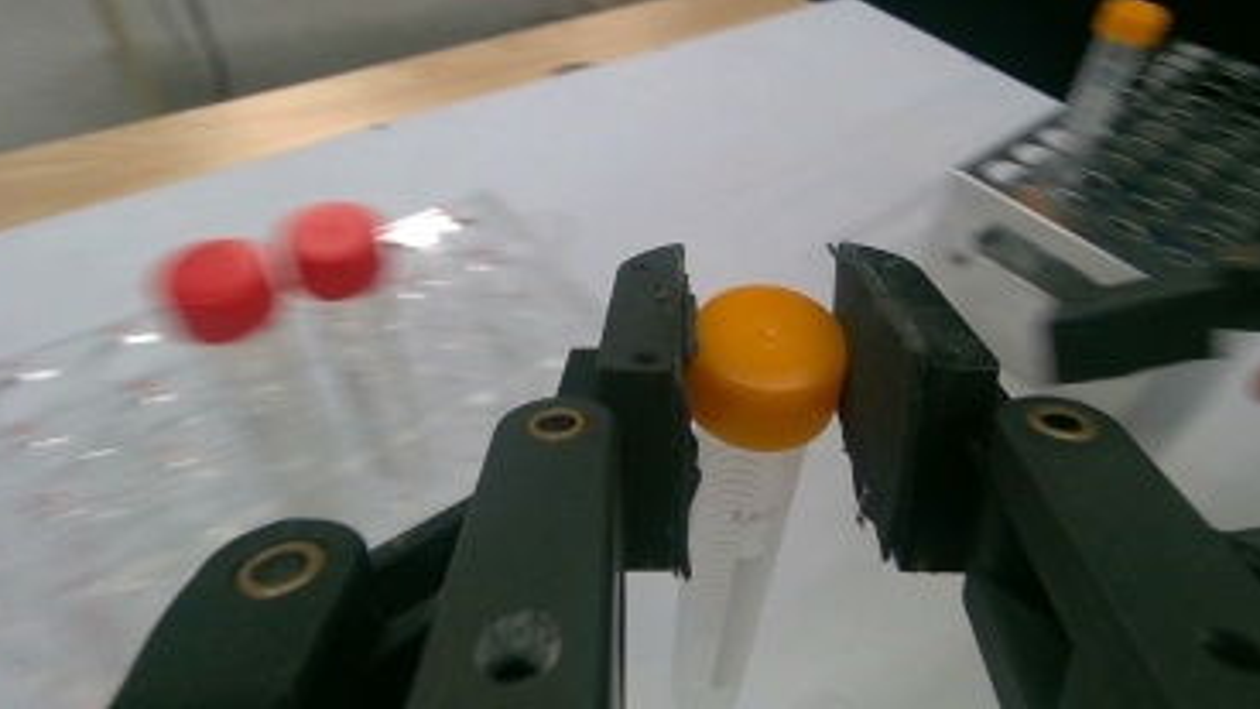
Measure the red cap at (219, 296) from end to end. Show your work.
Physical span ≈ 2.0 cm
Endpoints: (219, 241), (219, 340)
Span in the image = 340 - 241 = 99 px
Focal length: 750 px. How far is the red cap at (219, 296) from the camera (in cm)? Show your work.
Depth = focal length × physical span / span in the image = 750 × 2.0 / 99 = 15.2 cm
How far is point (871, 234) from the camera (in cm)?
38.3
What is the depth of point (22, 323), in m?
0.286
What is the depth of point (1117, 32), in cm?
29.9
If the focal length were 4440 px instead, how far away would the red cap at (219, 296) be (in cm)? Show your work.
Depth = focal length × physical span / span in the image = 4440 × 2.0 / 99 = 89.7 cm
